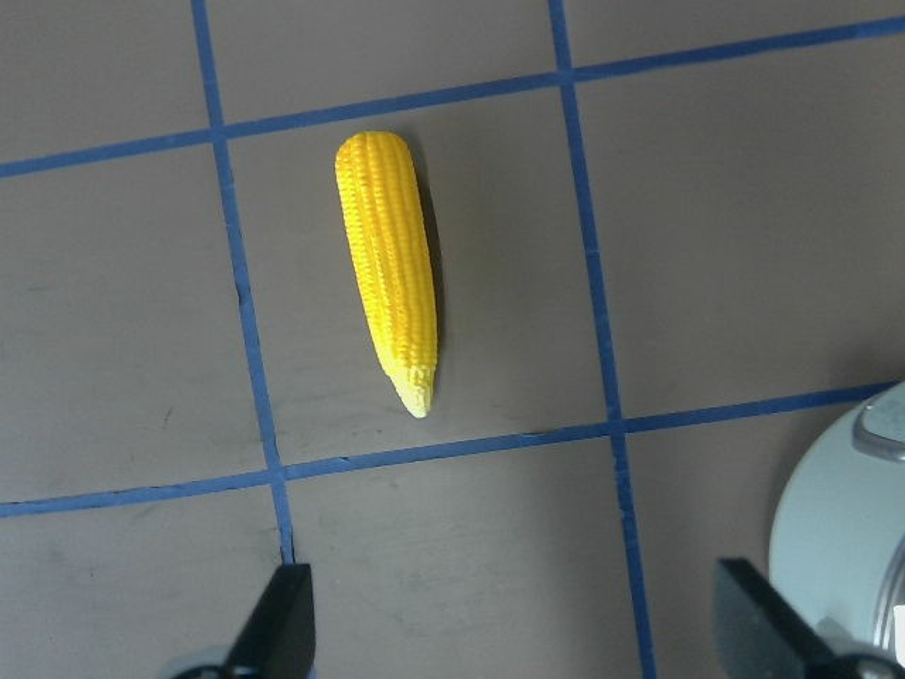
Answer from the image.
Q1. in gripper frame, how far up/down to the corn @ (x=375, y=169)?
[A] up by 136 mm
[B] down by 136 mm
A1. [A]

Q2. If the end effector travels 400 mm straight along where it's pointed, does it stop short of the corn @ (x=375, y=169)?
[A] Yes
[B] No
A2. [B]

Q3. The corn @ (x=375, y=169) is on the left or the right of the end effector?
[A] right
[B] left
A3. [B]

